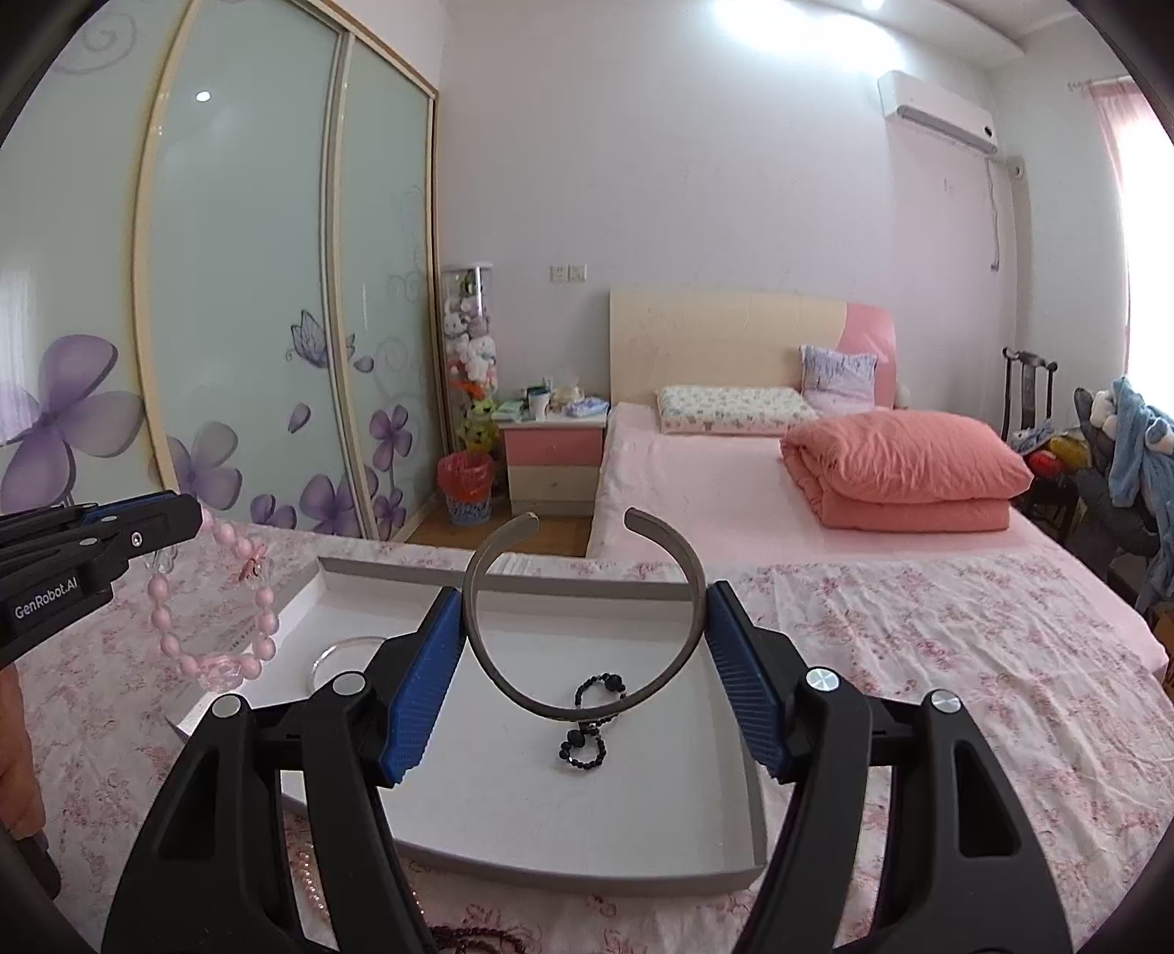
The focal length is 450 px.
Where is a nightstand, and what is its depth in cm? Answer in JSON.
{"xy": [556, 455], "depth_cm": 199.7}
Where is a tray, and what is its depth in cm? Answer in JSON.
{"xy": [670, 816], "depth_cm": 17.1}
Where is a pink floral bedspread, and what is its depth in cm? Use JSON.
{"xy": [853, 617], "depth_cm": 29.9}
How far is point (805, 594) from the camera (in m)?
0.34
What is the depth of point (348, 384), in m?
1.46
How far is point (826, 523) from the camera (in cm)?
104.8
